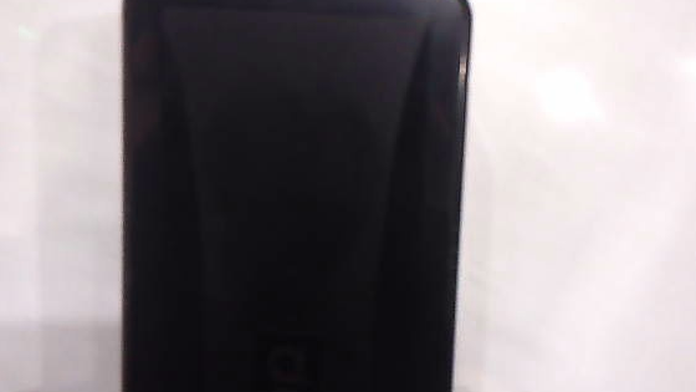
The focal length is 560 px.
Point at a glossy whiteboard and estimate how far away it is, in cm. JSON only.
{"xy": [598, 196], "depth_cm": 11.7}
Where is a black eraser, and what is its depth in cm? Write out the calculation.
Position in the image: (293, 218)
Edges: (124, 223), (457, 230)
Size in the image = sqrt((457 - 124)**2 + (230 - 223)**2) = 333 px
Physical size ~ 4.9 cm
Distance from the camera = focal length * physical size / size in the image = 560 * 4.9 / 333 = 8.2 cm
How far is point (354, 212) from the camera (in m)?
0.085
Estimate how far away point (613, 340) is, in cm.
12.1
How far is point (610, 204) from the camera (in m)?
0.117
